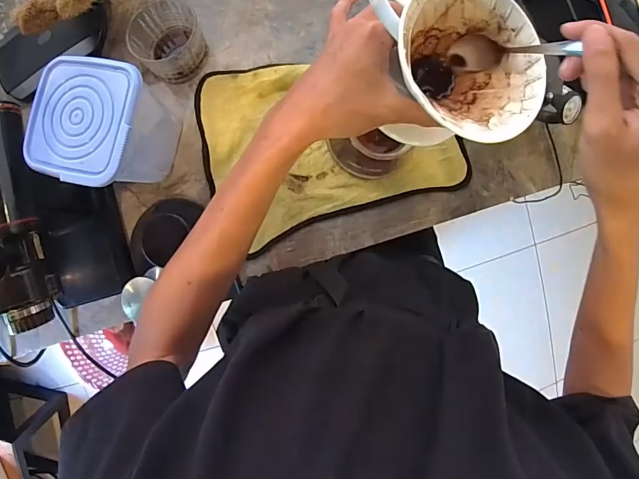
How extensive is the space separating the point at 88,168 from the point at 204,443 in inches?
9.33

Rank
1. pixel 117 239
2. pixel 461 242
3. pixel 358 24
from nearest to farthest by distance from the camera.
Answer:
pixel 358 24 < pixel 117 239 < pixel 461 242

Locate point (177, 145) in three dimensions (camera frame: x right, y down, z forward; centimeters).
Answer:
(-17.4, -11.6, 50.8)

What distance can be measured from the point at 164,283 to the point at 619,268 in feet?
1.135

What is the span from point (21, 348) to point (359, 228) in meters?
0.517

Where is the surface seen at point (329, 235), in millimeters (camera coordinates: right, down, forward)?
(12, -5, 530)

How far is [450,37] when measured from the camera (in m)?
0.285

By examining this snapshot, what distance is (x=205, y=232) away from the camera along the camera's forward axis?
0.328m

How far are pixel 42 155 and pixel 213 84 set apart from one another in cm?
24.7

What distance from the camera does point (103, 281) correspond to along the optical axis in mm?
496

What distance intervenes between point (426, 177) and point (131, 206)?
370 millimetres

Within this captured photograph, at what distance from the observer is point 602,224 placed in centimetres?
24.2

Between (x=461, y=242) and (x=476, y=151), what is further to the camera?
(x=461, y=242)

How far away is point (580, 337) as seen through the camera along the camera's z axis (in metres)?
0.323

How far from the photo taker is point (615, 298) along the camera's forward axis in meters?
0.263

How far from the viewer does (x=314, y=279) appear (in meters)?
0.454

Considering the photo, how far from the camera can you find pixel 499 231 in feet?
4.838

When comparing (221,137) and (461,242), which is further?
(461,242)

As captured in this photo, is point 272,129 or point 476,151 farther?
point 476,151

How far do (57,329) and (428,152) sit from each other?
0.547 metres

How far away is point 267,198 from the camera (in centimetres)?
32.6

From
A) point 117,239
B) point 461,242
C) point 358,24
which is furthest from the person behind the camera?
point 461,242

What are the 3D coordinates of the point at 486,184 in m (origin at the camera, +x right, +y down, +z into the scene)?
(0.219, -0.073, 0.541)
